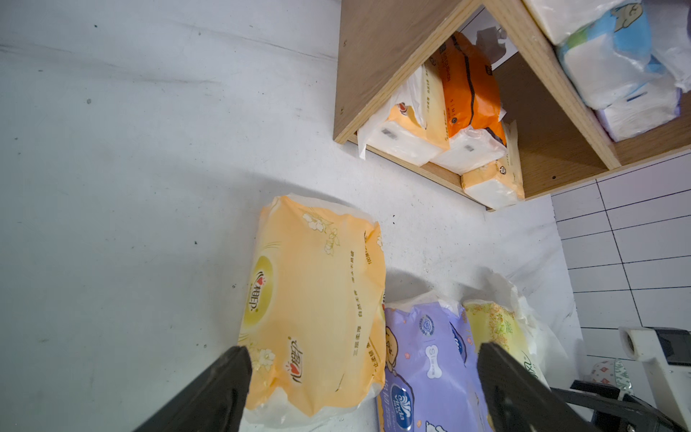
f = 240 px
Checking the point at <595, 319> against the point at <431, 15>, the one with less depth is the point at <431, 15>.
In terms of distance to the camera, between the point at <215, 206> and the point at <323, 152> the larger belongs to the point at <323, 152>.
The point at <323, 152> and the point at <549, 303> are 0.537 metres apart.
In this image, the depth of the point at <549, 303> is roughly 0.488 metres.
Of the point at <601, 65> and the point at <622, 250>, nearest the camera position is the point at <601, 65>.
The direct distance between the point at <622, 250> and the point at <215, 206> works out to 0.868 metres.
